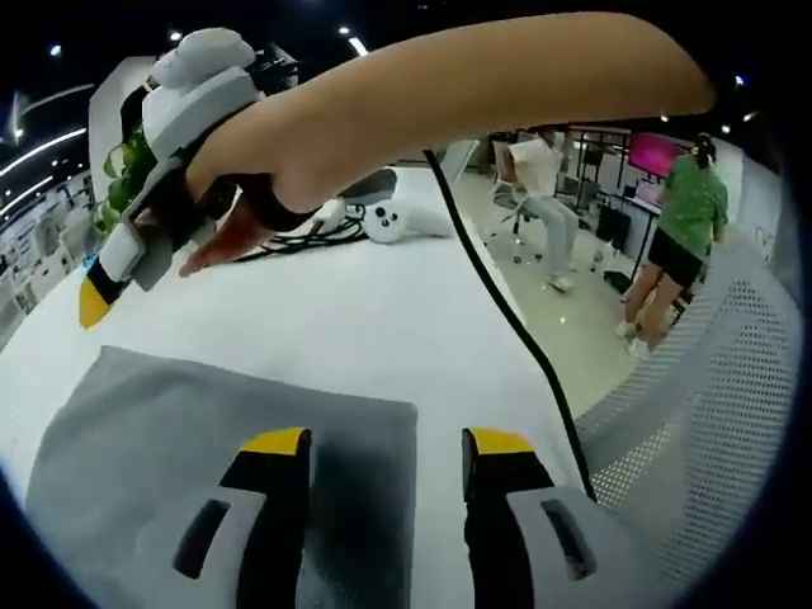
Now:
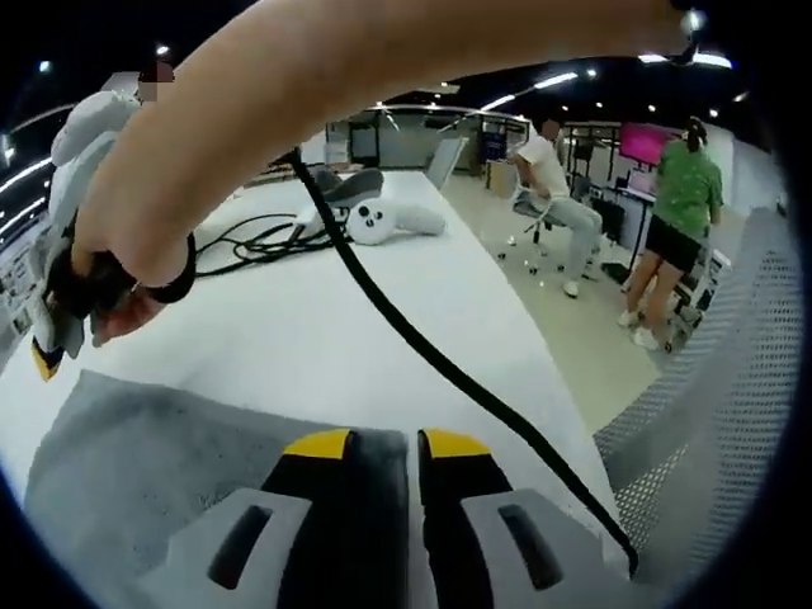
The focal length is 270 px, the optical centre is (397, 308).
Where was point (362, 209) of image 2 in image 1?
[378, 210]
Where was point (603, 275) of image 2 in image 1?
[604, 284]
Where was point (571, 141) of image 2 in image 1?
[582, 145]
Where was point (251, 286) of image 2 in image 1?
[273, 274]
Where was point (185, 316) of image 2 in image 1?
[206, 298]
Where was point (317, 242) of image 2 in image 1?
[336, 238]
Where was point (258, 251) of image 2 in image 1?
[279, 243]
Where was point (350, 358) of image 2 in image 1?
[370, 345]
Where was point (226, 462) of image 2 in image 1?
[259, 432]
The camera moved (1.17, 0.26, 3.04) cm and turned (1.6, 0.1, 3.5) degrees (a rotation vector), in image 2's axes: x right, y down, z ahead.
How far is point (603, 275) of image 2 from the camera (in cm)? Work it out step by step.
Match in image 1: (604, 284)
Lens distortion: too large to triangulate
Depth ~ 218.6 cm
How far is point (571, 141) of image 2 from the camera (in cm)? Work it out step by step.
Match in image 1: (582, 145)
Lens distortion: too large to triangulate
Depth ~ 407.9 cm
